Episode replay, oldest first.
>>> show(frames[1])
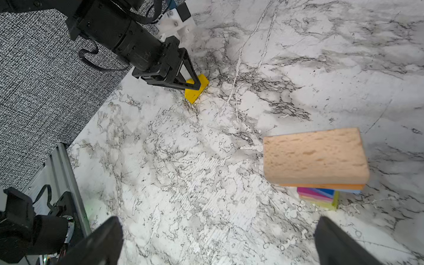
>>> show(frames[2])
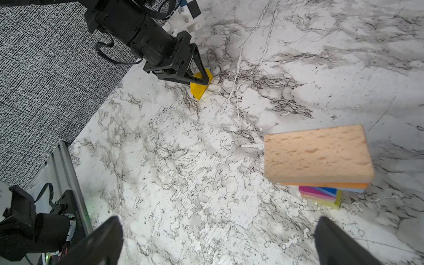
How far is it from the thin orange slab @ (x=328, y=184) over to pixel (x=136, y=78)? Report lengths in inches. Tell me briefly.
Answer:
Roughly 22.2 inches.
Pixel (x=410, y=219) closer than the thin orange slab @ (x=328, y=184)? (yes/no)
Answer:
No.
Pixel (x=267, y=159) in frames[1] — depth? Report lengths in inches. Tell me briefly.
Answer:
That's 5.4 inches.
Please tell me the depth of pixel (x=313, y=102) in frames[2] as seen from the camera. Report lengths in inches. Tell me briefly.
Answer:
That's 11.2 inches.
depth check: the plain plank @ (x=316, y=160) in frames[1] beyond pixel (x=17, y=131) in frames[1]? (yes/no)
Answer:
No.
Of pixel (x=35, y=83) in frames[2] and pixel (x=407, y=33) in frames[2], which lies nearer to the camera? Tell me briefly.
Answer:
Pixel (x=407, y=33) in frames[2] is the nearer one.
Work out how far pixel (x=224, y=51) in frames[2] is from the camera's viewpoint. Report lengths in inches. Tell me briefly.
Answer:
The camera is 16.9 inches from pixel (x=224, y=51) in frames[2].
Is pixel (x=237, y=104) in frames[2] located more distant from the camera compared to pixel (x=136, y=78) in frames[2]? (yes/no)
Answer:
No.
